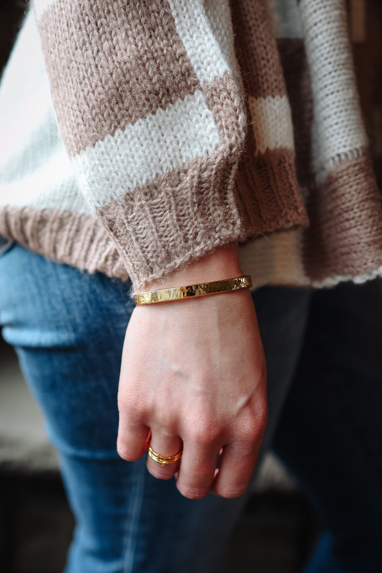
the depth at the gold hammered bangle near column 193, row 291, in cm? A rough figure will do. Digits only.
30
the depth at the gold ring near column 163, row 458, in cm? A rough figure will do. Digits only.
33
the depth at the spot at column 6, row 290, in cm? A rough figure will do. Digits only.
39
